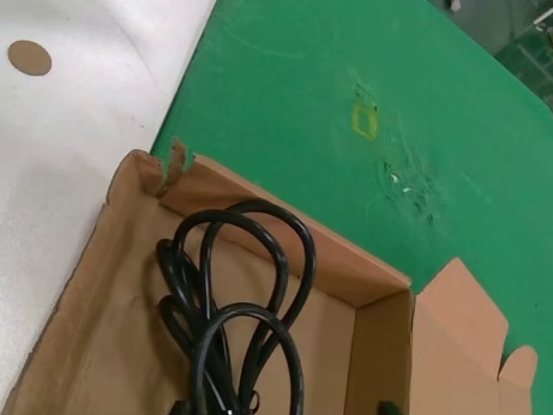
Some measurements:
**Question:** need distance the surface at <466, 80> to the box near <95, 359>
Measure in m. If it isn't there, say "NOT_FOUND".
**Answer:** 0.592

**Question:** Please report the distance between the lens and the surface at <130, 364>. Measure in m.
**Answer:** 0.247

